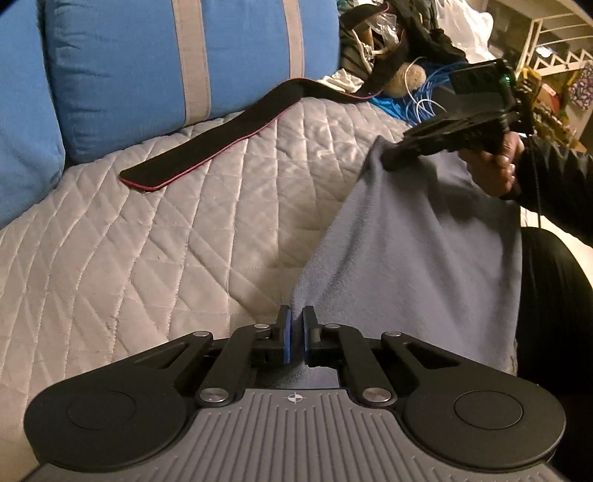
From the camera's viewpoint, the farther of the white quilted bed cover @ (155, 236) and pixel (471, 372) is the white quilted bed cover @ (155, 236).
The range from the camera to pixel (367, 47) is 49.2 cm.
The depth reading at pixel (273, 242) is 25.8 cm.
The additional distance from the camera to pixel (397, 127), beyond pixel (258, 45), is 12.8 cm.
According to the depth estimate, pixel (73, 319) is 16.1 cm from the camera.
